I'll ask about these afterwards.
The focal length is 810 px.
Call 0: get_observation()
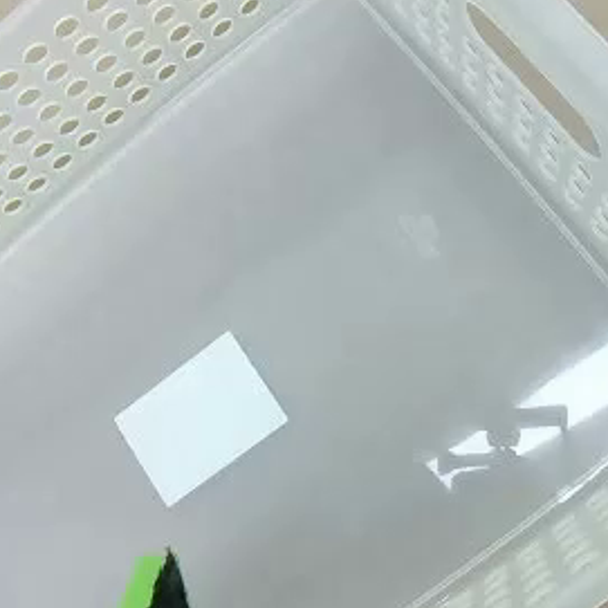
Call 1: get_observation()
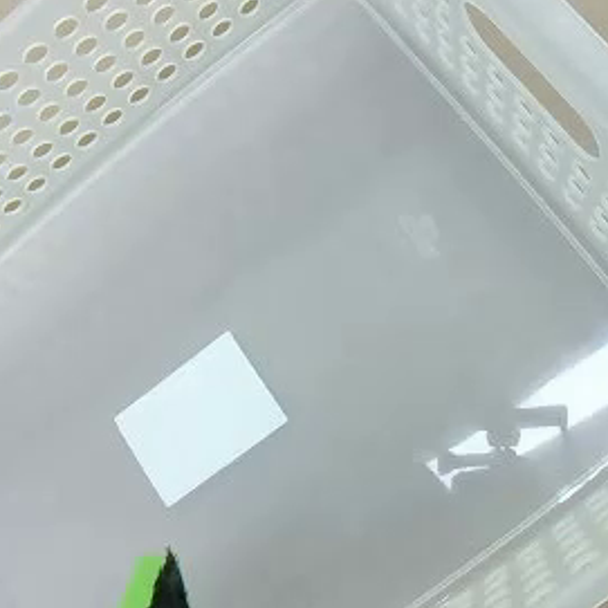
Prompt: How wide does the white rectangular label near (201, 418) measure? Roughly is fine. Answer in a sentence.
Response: My estimate is 3 cm.

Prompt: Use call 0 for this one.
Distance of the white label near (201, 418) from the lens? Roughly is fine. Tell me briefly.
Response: Depth: 25 cm.

